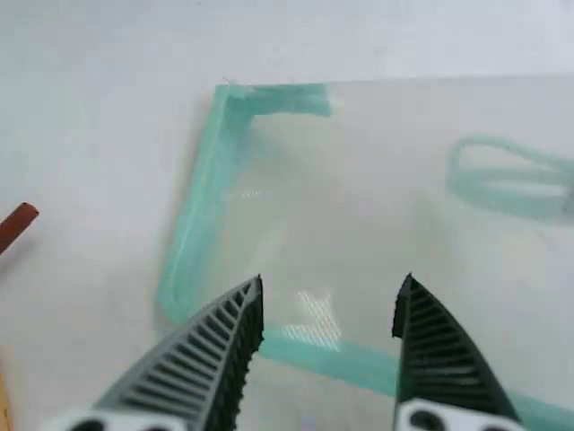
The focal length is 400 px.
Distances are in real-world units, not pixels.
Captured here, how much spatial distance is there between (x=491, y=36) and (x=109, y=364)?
0.277 meters

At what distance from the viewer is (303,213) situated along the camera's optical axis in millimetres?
219

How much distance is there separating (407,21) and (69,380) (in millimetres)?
269

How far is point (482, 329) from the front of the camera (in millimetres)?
200

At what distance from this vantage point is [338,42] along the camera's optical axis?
0.783ft

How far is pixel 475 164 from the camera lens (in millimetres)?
221

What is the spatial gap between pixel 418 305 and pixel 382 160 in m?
0.124

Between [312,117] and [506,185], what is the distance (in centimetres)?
11.1

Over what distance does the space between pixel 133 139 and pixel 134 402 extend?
17.5cm

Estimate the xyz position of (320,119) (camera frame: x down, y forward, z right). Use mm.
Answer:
(-56, 230, 19)

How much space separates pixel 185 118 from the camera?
230 mm

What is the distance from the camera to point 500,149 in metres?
0.222

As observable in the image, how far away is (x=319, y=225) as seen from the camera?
21.7cm

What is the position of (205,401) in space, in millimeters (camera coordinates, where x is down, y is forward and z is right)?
(37, 83, -17)

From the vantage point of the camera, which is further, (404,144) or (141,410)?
(404,144)

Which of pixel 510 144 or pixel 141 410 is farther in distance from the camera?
pixel 510 144

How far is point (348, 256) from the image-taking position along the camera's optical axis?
0.212m

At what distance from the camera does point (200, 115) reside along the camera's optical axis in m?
0.230

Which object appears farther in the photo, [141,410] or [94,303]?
[94,303]

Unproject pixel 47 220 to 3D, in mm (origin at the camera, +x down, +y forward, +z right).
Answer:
(2, 221, -131)

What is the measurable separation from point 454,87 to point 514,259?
0.330 feet
